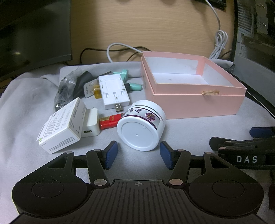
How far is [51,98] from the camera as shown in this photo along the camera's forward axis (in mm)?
273

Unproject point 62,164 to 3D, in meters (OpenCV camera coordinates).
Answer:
(-0.056, 0.037, 0.076)

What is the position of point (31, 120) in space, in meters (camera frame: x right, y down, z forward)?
(-0.222, 0.015, 0.197)

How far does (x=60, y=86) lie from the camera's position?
0.232 m

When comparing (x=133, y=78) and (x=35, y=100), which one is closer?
(x=35, y=100)

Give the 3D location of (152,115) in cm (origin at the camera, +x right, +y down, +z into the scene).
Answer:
(1.6, 0.2, 14.1)

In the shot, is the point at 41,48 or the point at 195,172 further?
the point at 41,48

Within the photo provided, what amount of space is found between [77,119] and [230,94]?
25.7 cm

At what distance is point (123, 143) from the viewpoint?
17.5 cm

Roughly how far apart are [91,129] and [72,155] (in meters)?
0.092

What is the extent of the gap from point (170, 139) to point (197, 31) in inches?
17.22

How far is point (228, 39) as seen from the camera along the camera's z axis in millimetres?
369

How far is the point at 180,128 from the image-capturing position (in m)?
0.198

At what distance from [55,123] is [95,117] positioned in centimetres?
6.1

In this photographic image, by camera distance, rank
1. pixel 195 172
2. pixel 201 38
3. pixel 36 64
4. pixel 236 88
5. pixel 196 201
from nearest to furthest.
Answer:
pixel 196 201 → pixel 195 172 → pixel 236 88 → pixel 36 64 → pixel 201 38

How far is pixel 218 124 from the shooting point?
20.3cm

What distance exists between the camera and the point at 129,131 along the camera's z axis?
0.484 ft

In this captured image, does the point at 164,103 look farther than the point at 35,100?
No

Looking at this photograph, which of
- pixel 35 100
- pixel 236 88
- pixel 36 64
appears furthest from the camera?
pixel 36 64

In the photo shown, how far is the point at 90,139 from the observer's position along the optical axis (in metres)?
0.178

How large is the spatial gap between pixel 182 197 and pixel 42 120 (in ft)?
0.873

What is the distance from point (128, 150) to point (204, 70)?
33.7 centimetres

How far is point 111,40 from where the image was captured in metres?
0.391
